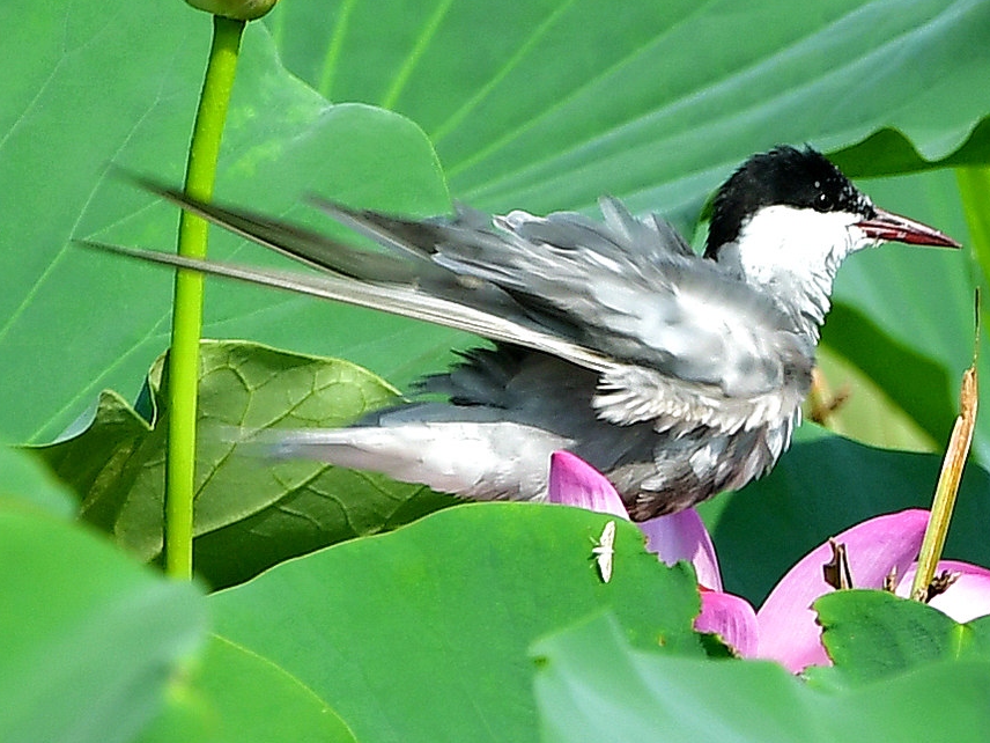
In the real world, the longest dimension of the tern at pixel x=586, y=329 is about 31.1 cm.
Measured in 3D, the distance from the tern at pixel x=586, y=329 to the green lotus leaf at pixel x=459, y=675 is 24.1 cm.
The width of the green stem at pixel x=193, y=306 is 0.8 cm.
To grasp the tern at pixel x=586, y=329, the gripper must open about 11.1 cm.
